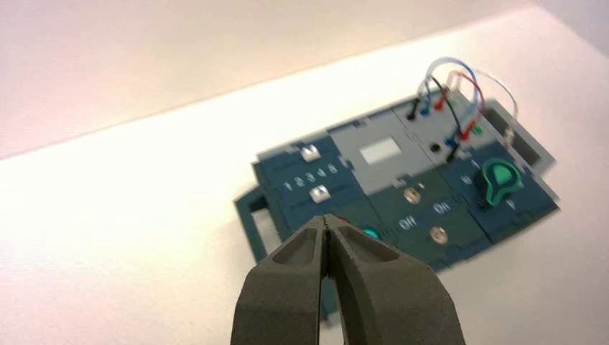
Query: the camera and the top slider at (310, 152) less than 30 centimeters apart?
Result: Nope.
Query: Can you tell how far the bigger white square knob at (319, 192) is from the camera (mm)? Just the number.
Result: 363
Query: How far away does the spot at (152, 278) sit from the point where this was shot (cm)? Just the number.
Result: 40.9
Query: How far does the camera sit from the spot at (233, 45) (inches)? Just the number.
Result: 19.2
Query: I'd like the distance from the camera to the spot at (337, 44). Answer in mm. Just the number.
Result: 566
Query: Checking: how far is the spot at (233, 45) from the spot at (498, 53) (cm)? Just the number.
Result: 51.4
